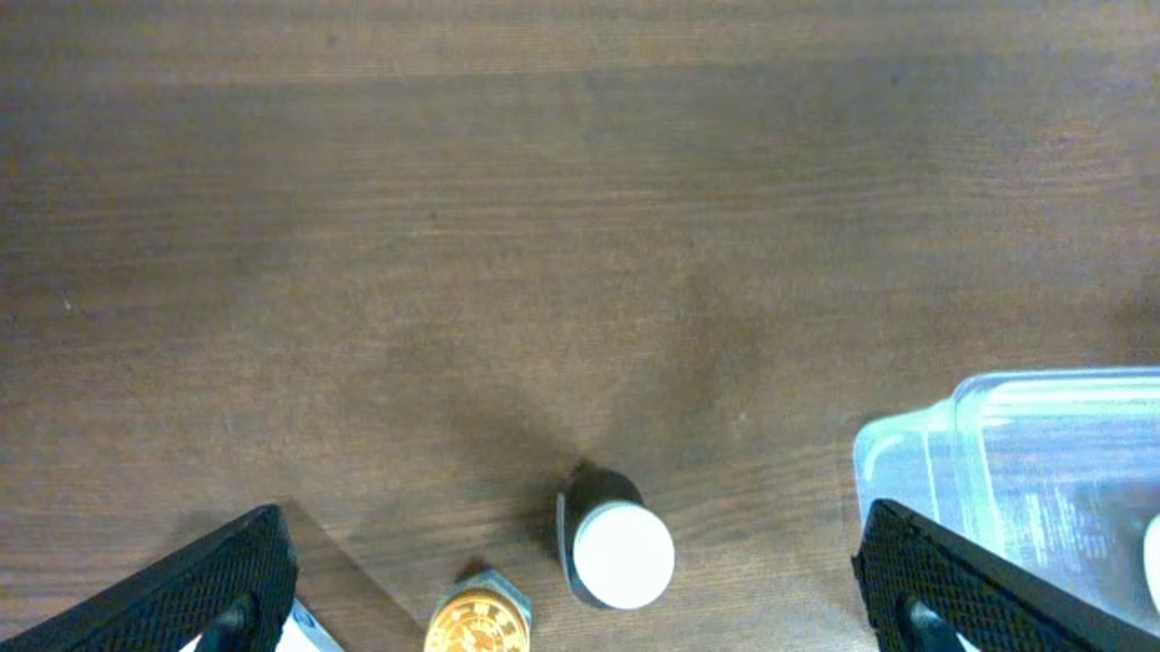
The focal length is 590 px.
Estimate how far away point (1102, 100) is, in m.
0.38
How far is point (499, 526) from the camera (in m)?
0.28
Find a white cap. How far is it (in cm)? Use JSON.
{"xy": [622, 546], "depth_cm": 18.0}
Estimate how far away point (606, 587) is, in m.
0.18
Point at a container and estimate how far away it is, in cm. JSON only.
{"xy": [1024, 460], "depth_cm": 30.9}
